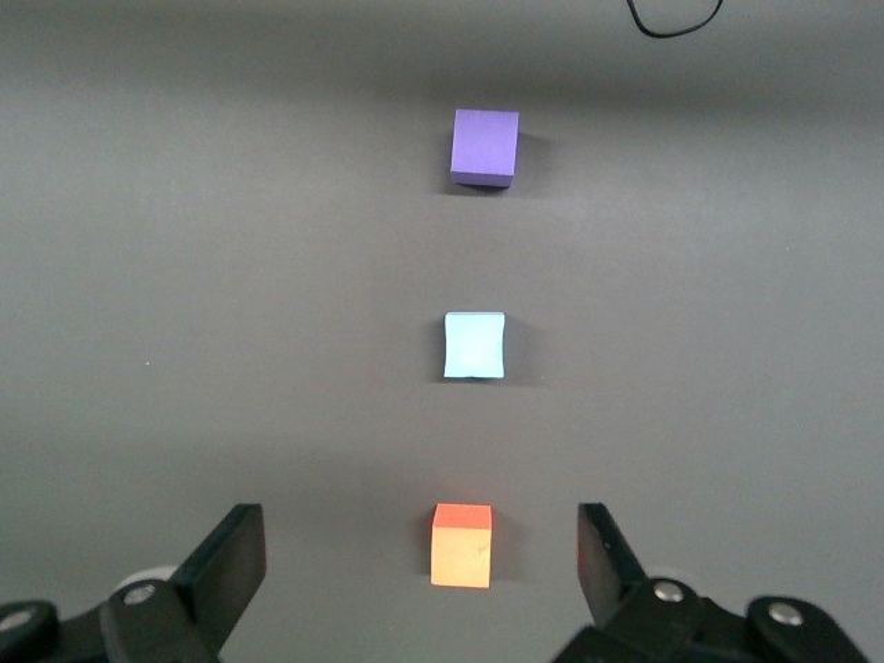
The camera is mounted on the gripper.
Input: If y increases upward from the bottom of the image, is the y of the orange block @ x=462, y=544 minus the y of the blue block @ x=474, y=344 positive or negative? Format: JSON
Output: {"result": "negative"}
Input: A curtain is raised over the photo from its bottom edge. Which of the purple block @ x=485, y=148 or the orange block @ x=462, y=544 gets covered first? Format: JSON
Output: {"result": "the orange block"}
Input: If the picture were flipped upside down, would the blue block @ x=474, y=344 be above the purple block @ x=485, y=148? Format: JSON
Output: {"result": "yes"}
